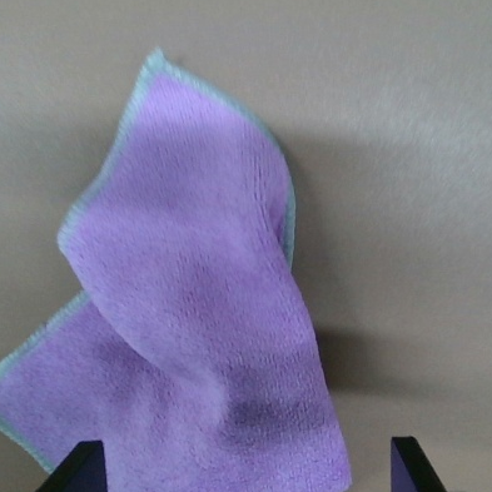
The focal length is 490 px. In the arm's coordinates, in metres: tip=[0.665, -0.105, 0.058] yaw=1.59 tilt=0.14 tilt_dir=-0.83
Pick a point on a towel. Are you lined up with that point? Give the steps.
Towel: at (180, 361)
Spot straight below the gripper: (265, 389)
Offset right in the image ≈ -0.037 m
Offset up in the image ≈ 0.012 m
Image right, in the arm's axes = (cos(yaw), sin(yaw)) = (cos(1.59), sin(1.59)) = (-0.019, 1.000)
Image up, in the arm's axes = (-sin(yaw), cos(yaw)) = (-1.000, -0.019)
Move = offset right × image right + offset up × image up = -0.037 × (-0.019, 1.000) + 0.012 × (-1.000, -0.019) = (-0.011, -0.037) m
New position = tip + move = (0.665, -0.105) + (-0.011, -0.037) = (0.654, -0.142) m
Length of the move = √((-0.011)² + (-0.037)²) = 0.039 m
Lined up (within 0.02 m)? 0.039 ≥ 0.02, so no
